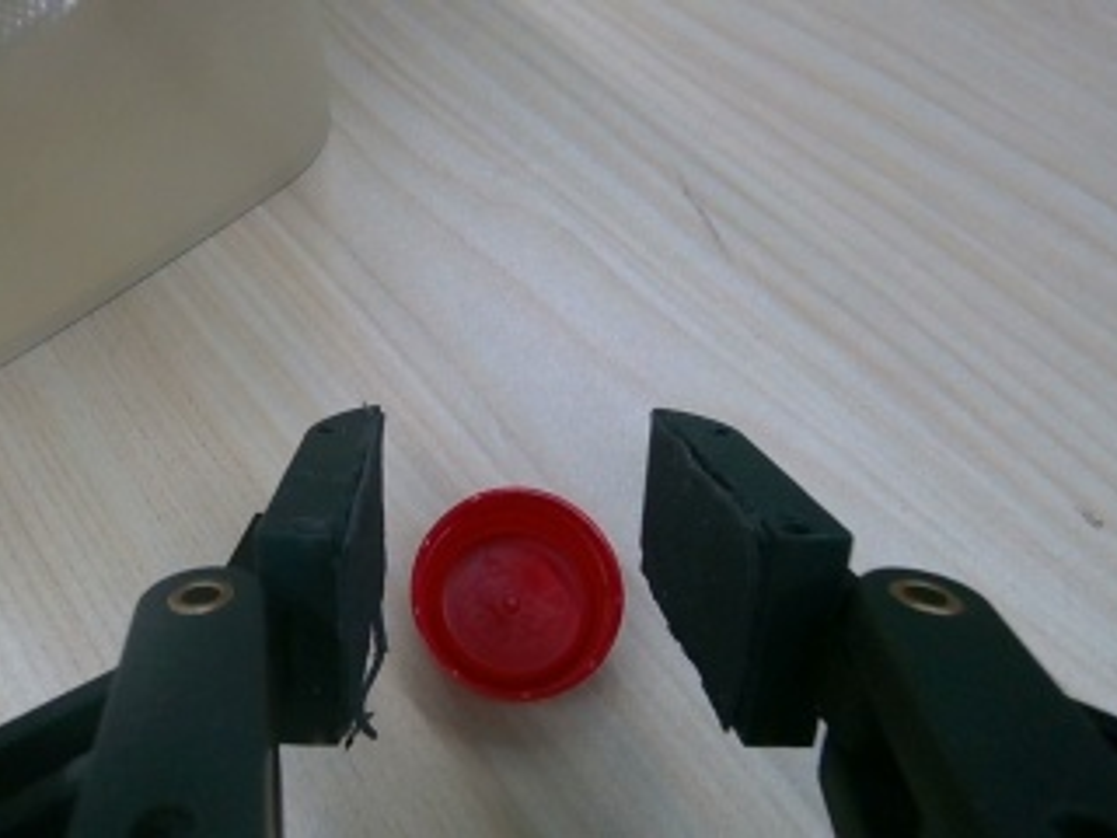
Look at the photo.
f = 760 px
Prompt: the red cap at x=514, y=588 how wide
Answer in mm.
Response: 33 millimetres.

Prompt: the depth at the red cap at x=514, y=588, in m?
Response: 0.124 metres.

